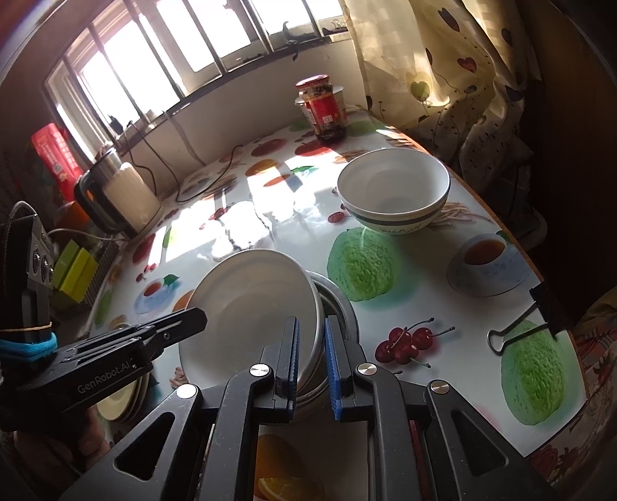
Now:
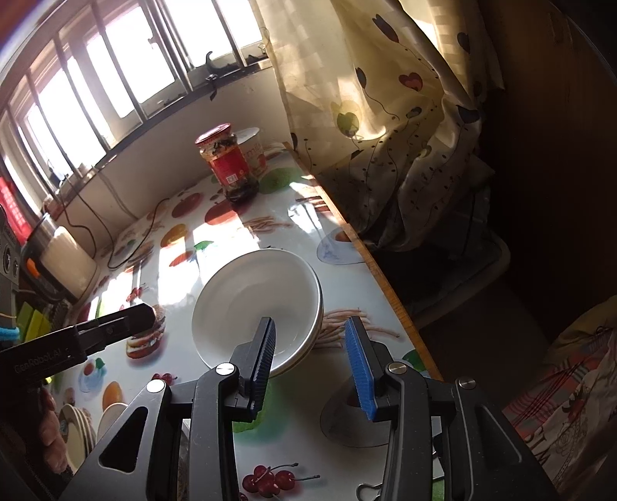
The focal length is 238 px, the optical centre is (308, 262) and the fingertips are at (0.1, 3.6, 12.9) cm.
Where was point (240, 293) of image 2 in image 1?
[373, 178]
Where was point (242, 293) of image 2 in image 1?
[374, 178]
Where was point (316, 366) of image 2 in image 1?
[433, 239]
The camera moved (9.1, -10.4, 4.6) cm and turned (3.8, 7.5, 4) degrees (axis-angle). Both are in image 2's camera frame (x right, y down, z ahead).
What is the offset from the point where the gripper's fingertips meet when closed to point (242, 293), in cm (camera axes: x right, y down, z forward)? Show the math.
Match in image 1: (374, 178)
Lens distortion: too large to triangulate
Depth by eye ~ 20.4 cm
Right of the camera ~ -5.8 cm
Down from the camera ~ 2.8 cm
Offset = (right, down, depth) - fingertips = (-5.8, 2.8, 20.4) - (0.1, 3.6, 12.9) = (-5.9, -0.8, 7.5) cm
Would closing now pinch that exact spot? no
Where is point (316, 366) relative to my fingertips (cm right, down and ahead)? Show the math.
Match in image 1: (433, 239)
Lens distortion: too large to triangulate
Depth by eye ~ 18.5 cm
Right of the camera ~ 0.7 cm
Down from the camera ~ 8.7 cm
Offset = (right, down, depth) - fingertips = (0.7, 8.7, 18.5) - (0.1, 3.6, 12.9) = (0.6, 5.1, 5.6) cm
Would closing now pinch that exact spot? no
